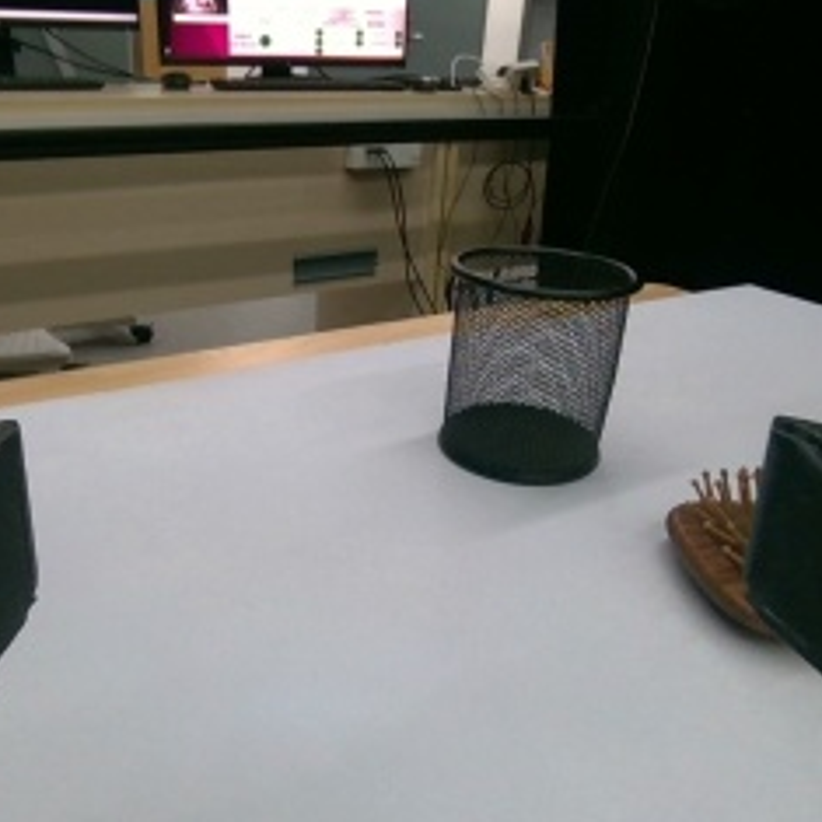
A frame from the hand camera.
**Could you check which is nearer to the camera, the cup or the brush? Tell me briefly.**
The brush.

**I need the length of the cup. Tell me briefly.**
Around 12.4 cm long.

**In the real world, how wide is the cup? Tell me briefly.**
Around 7.5 cm, I'd say.

